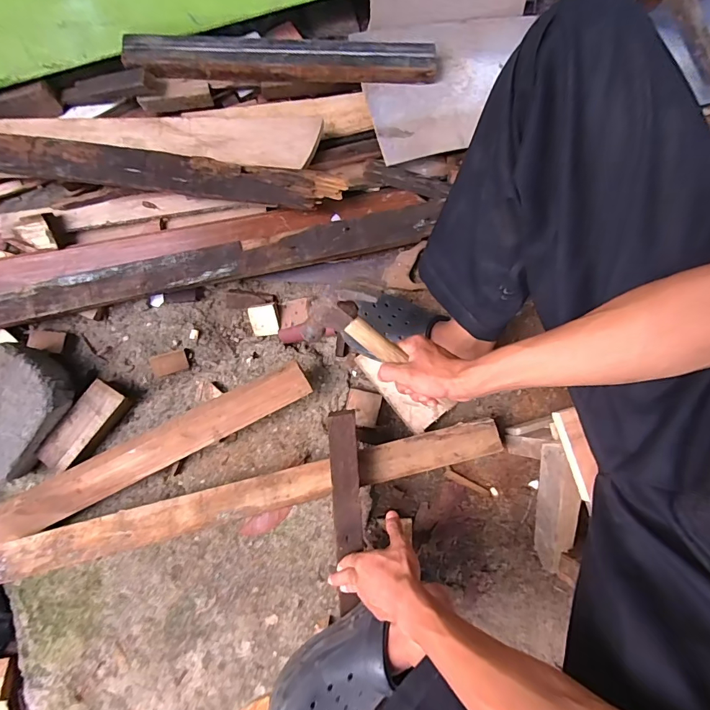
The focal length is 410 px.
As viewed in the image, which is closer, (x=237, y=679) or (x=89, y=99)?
(x=237, y=679)

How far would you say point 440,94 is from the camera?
778 mm

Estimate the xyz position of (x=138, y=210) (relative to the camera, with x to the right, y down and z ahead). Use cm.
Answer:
(-38.9, -26.0, 74.3)

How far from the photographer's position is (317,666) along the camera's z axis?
0.514 meters

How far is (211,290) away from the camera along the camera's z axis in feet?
2.566

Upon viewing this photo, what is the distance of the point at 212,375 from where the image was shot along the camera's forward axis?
75.4 cm

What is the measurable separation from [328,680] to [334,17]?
1110 mm

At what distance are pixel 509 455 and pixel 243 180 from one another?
0.671 metres

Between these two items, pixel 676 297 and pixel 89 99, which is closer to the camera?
pixel 676 297

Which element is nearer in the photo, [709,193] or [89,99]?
[709,193]

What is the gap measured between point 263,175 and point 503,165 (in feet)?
1.327

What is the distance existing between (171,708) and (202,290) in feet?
2.320

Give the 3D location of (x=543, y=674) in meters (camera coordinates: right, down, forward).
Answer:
(0.149, 0.252, 0.323)

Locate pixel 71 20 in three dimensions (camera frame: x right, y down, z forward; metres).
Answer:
(-0.470, -0.556, 0.685)

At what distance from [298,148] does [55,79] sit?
1.504ft

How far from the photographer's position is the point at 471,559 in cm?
74.5

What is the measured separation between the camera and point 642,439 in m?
0.401

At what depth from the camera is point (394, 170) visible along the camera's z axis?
0.750 m

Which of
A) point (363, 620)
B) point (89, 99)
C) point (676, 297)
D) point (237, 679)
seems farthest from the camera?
point (89, 99)

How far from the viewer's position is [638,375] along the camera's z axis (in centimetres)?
37.8

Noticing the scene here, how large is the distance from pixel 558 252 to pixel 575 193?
0.058 meters

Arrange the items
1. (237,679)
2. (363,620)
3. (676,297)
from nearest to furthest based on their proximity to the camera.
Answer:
(676,297)
(363,620)
(237,679)

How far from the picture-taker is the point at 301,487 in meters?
0.656
